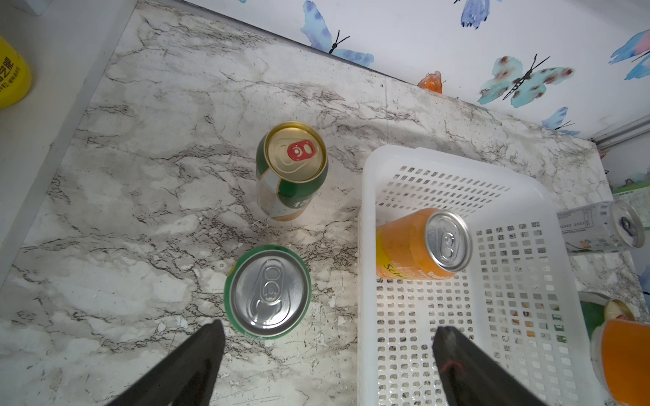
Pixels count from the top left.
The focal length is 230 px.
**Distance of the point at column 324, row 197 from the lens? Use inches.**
The point at column 324, row 197 sits about 12.3 inches away.

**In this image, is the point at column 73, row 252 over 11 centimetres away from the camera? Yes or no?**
yes

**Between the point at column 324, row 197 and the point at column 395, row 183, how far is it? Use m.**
About 0.097 metres, straight-line.

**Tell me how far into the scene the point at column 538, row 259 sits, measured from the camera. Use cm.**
It's roughly 27.6 centimetres from the lens.

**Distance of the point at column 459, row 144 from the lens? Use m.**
0.416 metres from the camera.

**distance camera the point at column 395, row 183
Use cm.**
26.7 centimetres.

